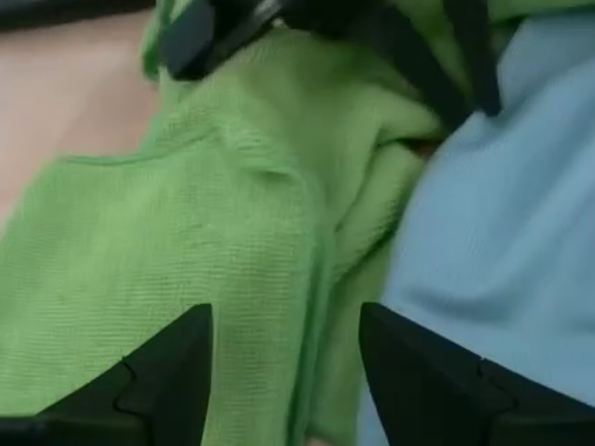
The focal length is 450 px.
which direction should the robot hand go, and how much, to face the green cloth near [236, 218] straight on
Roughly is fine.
1 centimetre left and 2 centimetres up.
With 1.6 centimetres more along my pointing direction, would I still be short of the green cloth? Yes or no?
Yes.
